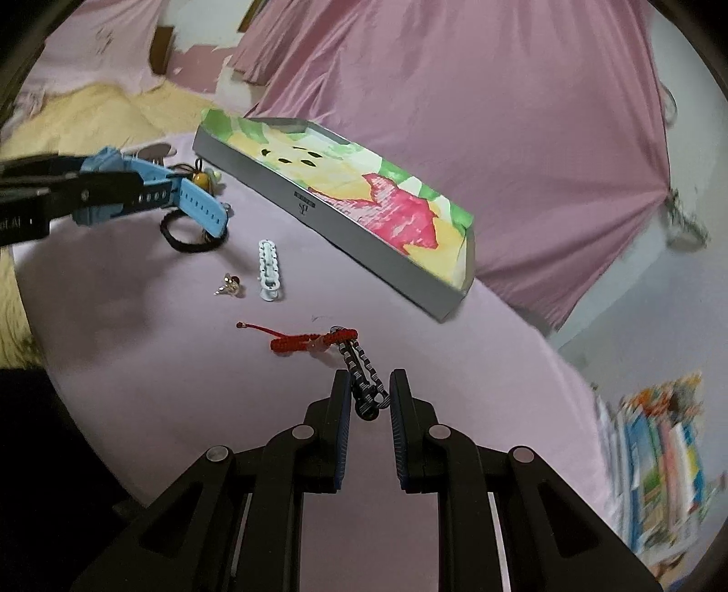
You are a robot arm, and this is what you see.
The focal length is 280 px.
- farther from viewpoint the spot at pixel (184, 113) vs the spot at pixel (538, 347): spot at pixel (184, 113)
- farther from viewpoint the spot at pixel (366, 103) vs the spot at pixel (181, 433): spot at pixel (366, 103)
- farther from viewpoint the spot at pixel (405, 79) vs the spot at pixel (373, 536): spot at pixel (405, 79)
